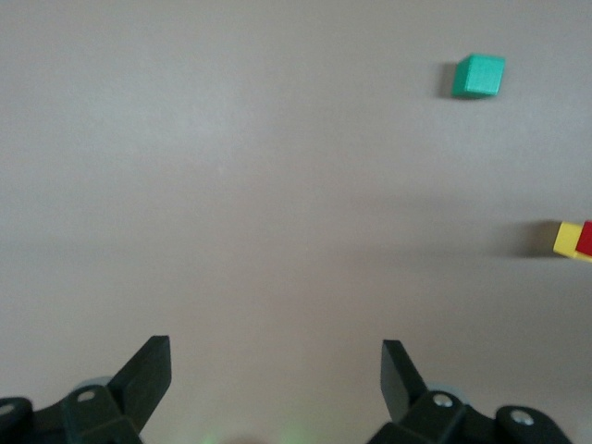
sensor-to-spot at pixel (499, 277) distance ... 23.7 inches
the spot at pixel (80, 339) distance from the spot at pixel (230, 236) ... 13.5 inches
straight-line distance the spot at pixel (399, 191) to the spot at pixel (525, 236) ... 8.9 inches
the spot at pixel (525, 236) z-depth ... 23.2 inches
viewer distance to the spot at pixel (265, 425) ... 26.3 inches
the spot at pixel (230, 236) depth from viewpoint ... 23.7 inches
the spot at pixel (410, 151) depth value ... 22.4 inches
range the spot at pixel (410, 151) to the spot at pixel (265, 425) ... 22.0 inches
